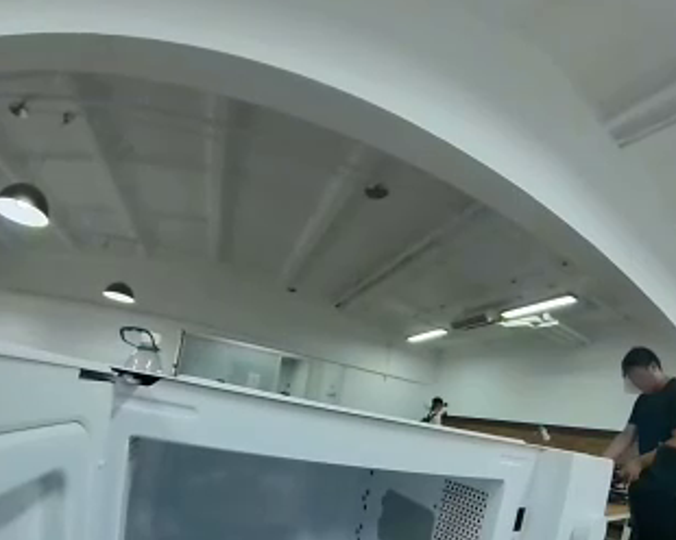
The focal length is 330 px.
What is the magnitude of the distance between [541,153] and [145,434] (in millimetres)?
2076

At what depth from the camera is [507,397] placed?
4.948m

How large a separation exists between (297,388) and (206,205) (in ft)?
11.210

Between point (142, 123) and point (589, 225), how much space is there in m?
4.013

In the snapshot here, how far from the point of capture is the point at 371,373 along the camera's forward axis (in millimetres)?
6159

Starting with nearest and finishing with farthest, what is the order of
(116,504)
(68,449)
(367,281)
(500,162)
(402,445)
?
(68,449), (116,504), (402,445), (500,162), (367,281)

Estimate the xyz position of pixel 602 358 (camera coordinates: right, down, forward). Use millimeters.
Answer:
(3793, 965, 3894)

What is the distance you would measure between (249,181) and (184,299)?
2.803 m

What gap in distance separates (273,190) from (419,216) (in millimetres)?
1793

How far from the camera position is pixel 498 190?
153.6 centimetres

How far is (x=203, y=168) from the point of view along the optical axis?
4.000m

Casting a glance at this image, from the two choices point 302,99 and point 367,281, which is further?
point 367,281

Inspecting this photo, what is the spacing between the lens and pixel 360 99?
128.7 centimetres

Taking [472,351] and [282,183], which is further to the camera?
[472,351]

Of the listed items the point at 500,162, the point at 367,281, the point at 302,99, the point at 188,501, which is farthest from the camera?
the point at 367,281

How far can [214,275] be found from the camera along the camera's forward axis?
6.068 metres

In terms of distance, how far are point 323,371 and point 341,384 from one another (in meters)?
0.421

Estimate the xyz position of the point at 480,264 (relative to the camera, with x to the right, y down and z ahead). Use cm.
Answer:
(193.2, -14.8, 444.6)

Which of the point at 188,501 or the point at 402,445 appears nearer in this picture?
the point at 402,445

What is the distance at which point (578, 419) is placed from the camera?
375.2 cm

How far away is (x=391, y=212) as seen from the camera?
162.40 inches

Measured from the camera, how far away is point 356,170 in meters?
3.649

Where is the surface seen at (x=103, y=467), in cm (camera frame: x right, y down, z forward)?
(-11.6, 8.6, 11.8)
